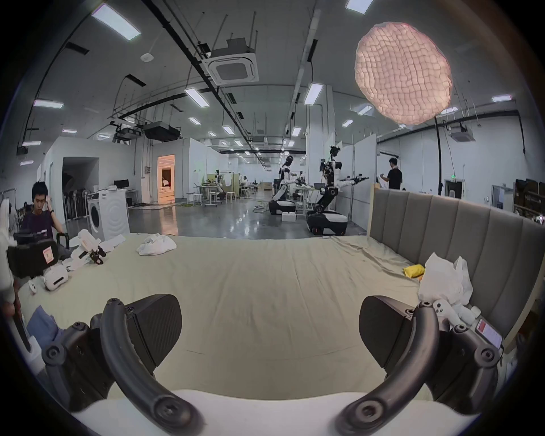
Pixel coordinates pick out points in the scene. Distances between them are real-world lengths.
Quick check: how far is the spot at pixel x=207, y=203 from the spot at pixel x=255, y=186? Answer in a sentence.
They're about 7.0 feet apart.
What distance separates the spot at pixel x=240, y=344 from the camera? Answer in a sentence.
The spot at pixel x=240, y=344 sits about 1.0 feet away.
checking depth order, the spot at pixel x=358, y=152 or the spot at pixel x=166, y=320 nearer the camera? Tell me briefly.
the spot at pixel x=166, y=320
Estimate the camera's range to the spot at pixel x=264, y=344. Answer in a sentence.
It's roughly 1.0 feet from the lens.
How far away does the spot at pixel x=255, y=186 sit from the point where this was shot? Answer in a sentence.
It's roughly 22.1 feet from the lens.
Is the spot at pixel x=207, y=203 nearer to the point the photo was taken from than the spot at pixel x=250, y=127? True or false?
True.
